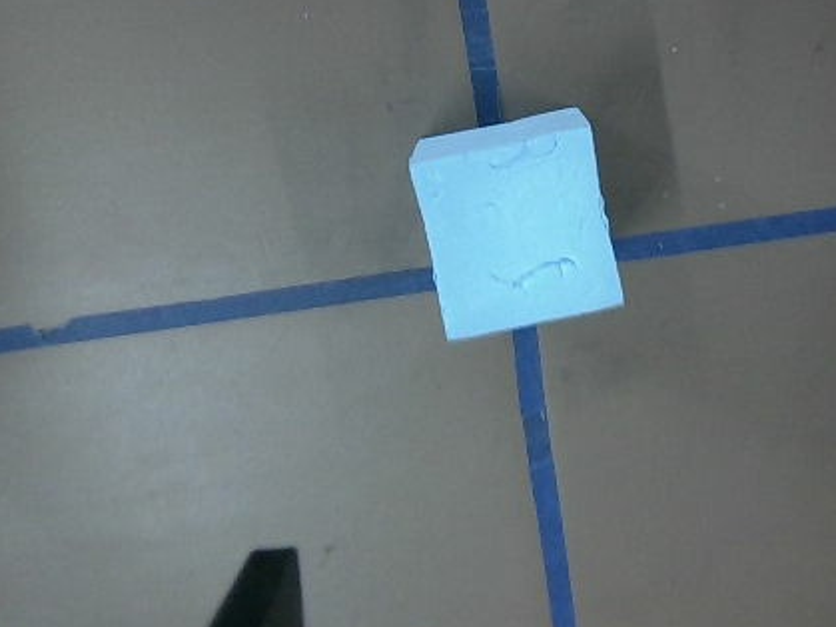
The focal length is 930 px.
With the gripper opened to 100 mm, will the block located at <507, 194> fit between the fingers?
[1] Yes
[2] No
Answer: [1]
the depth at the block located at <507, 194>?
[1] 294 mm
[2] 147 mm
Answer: [1]
